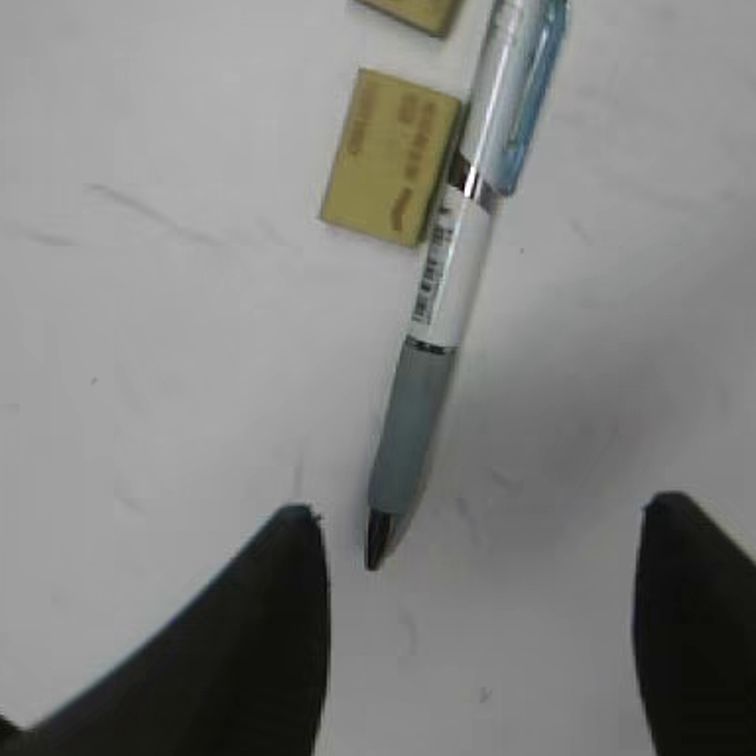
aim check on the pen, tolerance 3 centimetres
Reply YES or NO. NO
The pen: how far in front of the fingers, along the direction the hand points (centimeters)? 10.2 centimetres
